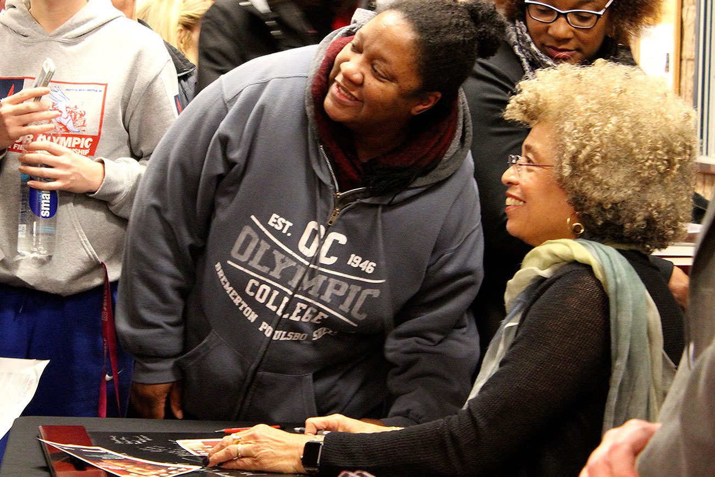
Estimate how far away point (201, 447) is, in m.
2.92
